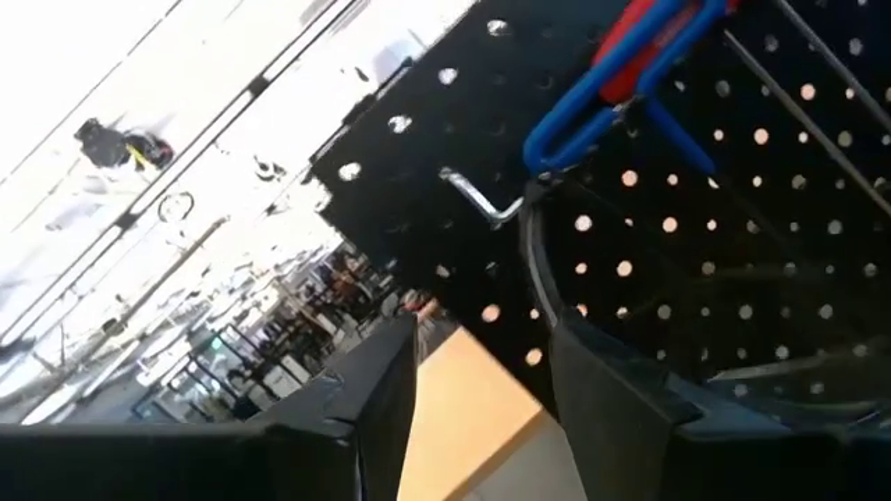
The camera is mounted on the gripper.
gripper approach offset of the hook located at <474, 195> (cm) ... 7
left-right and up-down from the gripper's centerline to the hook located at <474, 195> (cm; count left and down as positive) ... [+0, -2]
